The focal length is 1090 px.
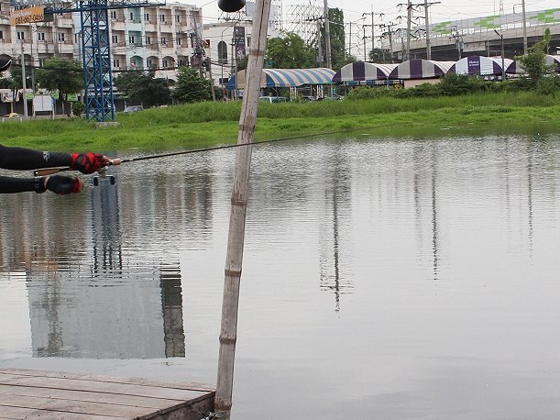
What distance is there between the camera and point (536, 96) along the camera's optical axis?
5298 centimetres

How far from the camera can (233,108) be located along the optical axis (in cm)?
5162

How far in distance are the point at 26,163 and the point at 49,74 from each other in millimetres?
70702

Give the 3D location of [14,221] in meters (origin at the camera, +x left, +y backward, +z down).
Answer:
(4.35, -17.73, 0.19)

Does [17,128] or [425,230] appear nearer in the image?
[425,230]

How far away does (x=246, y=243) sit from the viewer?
1349cm

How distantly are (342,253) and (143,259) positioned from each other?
7.65 ft

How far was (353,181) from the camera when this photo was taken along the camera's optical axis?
2210cm

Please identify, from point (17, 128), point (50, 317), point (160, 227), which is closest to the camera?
point (50, 317)

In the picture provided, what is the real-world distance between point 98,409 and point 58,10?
46.6 meters

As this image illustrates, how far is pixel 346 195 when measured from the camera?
1914 cm

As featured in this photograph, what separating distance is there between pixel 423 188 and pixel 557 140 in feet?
41.3

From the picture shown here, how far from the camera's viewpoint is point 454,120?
155 ft

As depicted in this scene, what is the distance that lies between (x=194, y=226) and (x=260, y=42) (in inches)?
388

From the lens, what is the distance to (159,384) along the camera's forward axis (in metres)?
6.13

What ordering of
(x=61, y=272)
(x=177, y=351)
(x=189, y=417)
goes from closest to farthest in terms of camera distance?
(x=189, y=417) → (x=177, y=351) → (x=61, y=272)

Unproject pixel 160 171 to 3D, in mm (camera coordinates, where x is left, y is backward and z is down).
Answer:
(3103, -28221, -991)

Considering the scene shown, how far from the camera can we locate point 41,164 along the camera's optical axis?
481cm

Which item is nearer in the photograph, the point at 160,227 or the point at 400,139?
the point at 160,227

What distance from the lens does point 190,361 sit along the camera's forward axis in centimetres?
794

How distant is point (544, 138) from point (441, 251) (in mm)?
21334

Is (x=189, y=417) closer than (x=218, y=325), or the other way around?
(x=189, y=417)

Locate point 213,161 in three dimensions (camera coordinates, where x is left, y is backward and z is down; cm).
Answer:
(194, -3141, -139)
